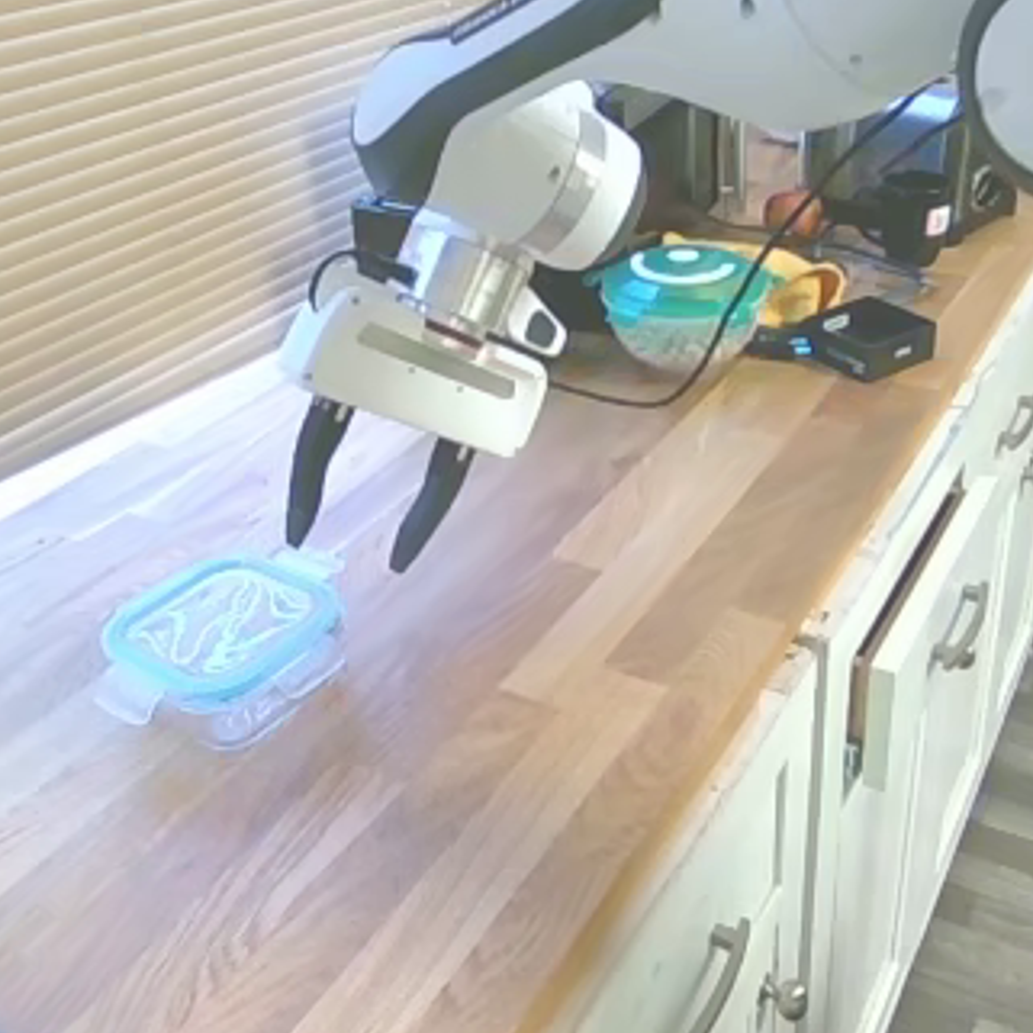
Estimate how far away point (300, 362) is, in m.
0.778
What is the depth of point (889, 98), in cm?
56.6
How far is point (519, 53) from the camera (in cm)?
62.0
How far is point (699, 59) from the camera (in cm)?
57.6
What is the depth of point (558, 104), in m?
0.733
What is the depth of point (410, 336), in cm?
82.4
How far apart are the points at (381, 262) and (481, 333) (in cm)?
8.3
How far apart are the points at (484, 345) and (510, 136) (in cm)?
19.0
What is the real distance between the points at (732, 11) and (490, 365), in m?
0.368
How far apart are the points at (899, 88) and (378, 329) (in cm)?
37.4
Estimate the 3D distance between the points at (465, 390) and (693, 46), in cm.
34.9
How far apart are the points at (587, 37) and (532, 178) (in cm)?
13.6
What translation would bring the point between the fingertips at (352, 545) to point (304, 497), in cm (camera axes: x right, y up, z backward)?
-2.5, 3.5, 3.8
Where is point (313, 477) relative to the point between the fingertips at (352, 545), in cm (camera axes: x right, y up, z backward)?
-1.8, 4.8, 4.4
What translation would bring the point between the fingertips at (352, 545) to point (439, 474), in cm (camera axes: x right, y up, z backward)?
5.7, 4.7, -1.8
